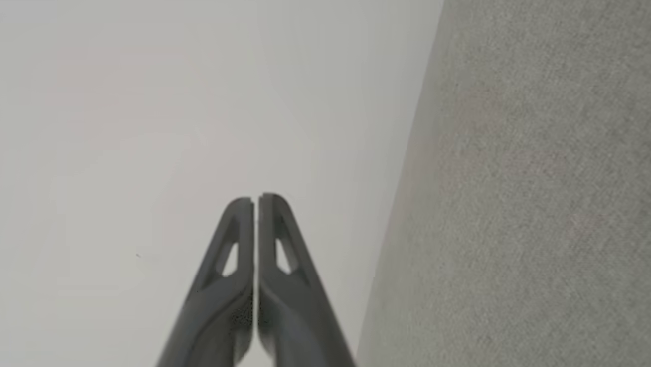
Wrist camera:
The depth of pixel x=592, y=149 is 21.6 centimetres.
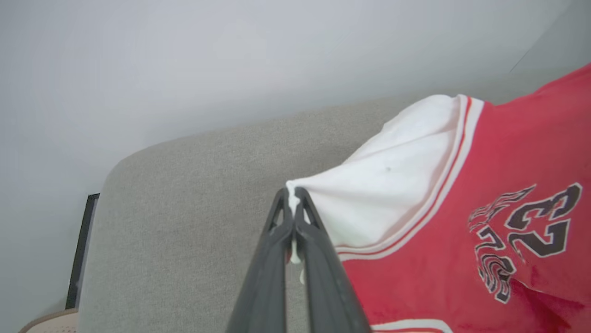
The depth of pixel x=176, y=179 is 38.8 centimetres.
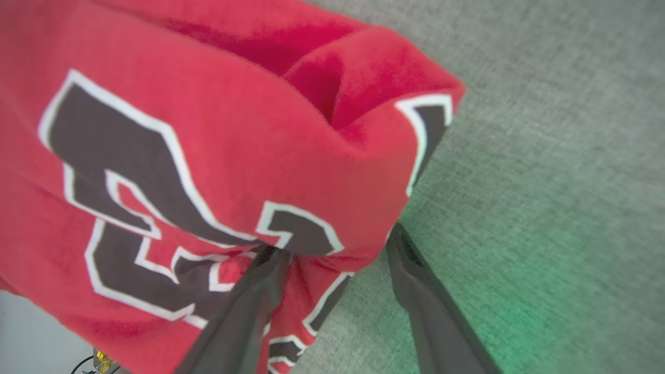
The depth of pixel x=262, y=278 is 7.9 centimetres.
